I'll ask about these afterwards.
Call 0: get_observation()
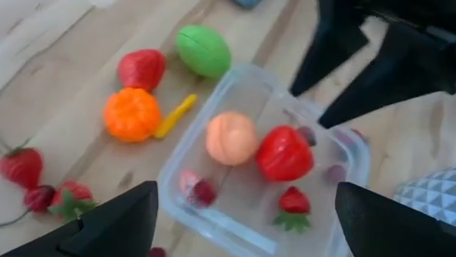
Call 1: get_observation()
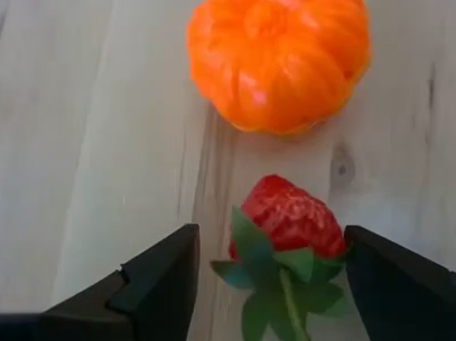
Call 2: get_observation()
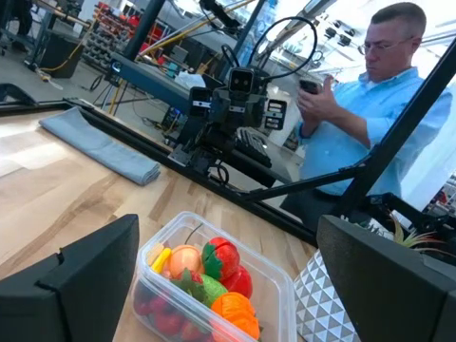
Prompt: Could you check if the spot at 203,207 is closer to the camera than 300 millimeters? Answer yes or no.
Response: no

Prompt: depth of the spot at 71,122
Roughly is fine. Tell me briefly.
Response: Roughly 612 millimeters.

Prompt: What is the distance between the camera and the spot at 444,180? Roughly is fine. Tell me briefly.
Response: 3777 millimeters.

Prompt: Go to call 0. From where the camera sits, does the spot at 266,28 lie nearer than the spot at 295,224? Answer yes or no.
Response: no

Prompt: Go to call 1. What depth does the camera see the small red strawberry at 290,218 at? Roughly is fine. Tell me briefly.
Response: Roughly 95 millimeters.

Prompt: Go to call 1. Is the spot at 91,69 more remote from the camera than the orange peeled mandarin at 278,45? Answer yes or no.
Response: yes

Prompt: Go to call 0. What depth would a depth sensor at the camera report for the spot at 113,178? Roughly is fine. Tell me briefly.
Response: The camera is 279 millimeters from the spot at 113,178.

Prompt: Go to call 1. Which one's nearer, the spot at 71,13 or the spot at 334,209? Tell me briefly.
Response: That would be the spot at 334,209.

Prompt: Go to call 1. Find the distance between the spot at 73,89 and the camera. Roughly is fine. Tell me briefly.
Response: Close to 138 millimeters.

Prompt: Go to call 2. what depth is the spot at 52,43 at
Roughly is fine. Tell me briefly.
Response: I'd estimate 3146 millimeters.

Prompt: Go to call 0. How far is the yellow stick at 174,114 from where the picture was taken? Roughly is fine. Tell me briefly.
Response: It's roughly 317 millimeters from the lens.

